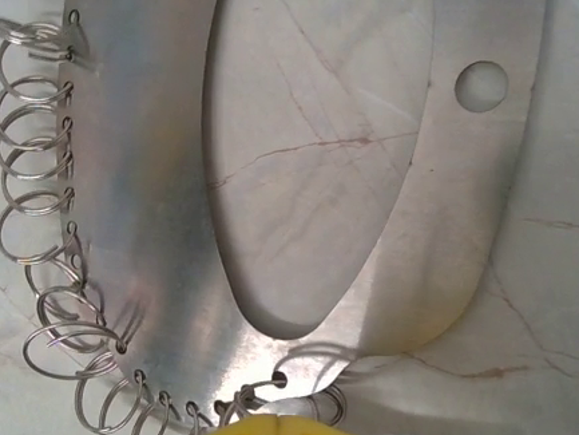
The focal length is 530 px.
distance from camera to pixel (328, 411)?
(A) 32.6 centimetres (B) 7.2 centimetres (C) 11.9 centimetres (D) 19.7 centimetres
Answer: C
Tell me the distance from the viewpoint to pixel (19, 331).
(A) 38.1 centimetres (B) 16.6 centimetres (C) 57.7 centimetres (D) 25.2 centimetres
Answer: B
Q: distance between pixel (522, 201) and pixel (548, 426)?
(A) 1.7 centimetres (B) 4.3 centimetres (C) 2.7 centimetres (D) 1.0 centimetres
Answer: B
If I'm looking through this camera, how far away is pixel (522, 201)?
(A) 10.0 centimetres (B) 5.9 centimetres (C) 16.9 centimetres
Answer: A
